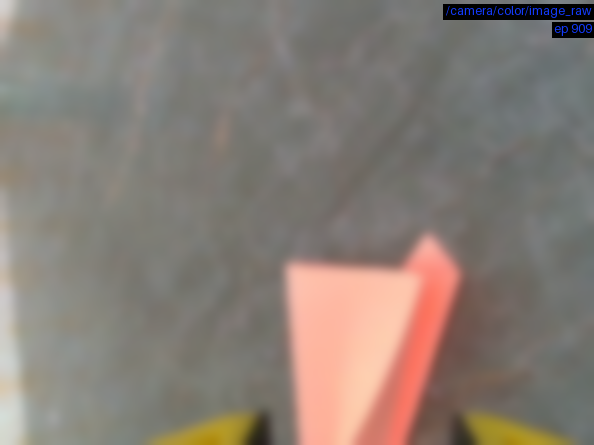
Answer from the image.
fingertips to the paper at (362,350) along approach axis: 0.10 meters.
